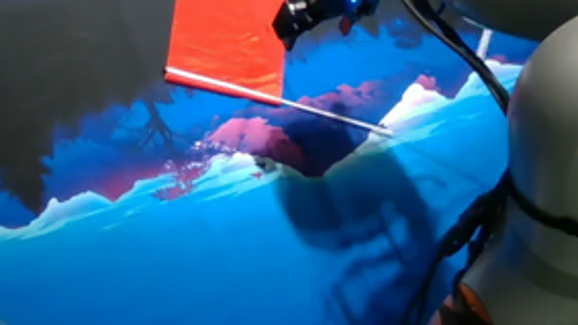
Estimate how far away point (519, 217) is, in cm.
86.6
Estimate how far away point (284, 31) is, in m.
1.27
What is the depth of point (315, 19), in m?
1.26
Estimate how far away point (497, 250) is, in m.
0.92
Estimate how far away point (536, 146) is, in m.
0.75
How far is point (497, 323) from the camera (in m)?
0.92
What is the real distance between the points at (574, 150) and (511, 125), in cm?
6.7
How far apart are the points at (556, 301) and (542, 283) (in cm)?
2.3
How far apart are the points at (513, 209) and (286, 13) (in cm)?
47.0
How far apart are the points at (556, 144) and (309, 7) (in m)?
0.56
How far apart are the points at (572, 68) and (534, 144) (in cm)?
7.0
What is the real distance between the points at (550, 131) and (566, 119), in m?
0.02
